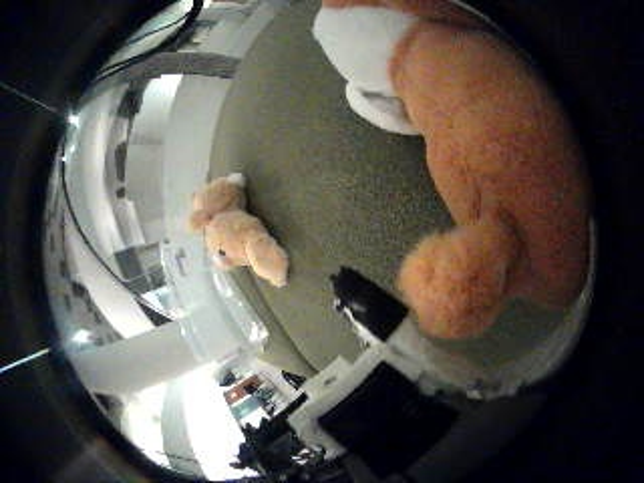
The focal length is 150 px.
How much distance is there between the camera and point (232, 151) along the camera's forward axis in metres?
0.25

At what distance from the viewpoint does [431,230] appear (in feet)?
0.29

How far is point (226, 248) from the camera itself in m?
0.15

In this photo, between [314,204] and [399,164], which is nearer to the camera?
[399,164]

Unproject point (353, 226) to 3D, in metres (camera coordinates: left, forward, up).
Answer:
(-0.028, 0.129, 0.010)

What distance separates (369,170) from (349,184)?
0.067 feet

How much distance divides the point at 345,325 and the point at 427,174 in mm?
175

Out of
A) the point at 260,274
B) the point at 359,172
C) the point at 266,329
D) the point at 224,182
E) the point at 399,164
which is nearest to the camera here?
the point at 399,164

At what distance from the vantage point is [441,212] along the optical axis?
0.266 feet

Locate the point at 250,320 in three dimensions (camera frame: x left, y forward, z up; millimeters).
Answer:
(171, 323, -203)

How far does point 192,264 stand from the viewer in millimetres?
355

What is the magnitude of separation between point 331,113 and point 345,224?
0.10m

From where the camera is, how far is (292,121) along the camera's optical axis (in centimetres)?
14.1

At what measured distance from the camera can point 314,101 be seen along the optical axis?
0.12 metres

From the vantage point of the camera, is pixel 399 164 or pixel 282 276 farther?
pixel 282 276

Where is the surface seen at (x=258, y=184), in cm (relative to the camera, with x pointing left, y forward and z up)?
(9.0, 20.4, 7.9)

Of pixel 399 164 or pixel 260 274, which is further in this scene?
pixel 260 274

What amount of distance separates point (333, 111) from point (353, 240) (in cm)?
11.9

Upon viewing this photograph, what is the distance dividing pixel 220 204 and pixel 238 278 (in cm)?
27.0

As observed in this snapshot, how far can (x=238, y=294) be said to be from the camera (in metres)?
0.36

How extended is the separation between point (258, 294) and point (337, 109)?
354 millimetres

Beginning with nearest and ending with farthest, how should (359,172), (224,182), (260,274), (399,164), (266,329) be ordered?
(399,164) → (359,172) → (260,274) → (224,182) → (266,329)

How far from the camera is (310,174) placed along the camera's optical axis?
0.14 meters
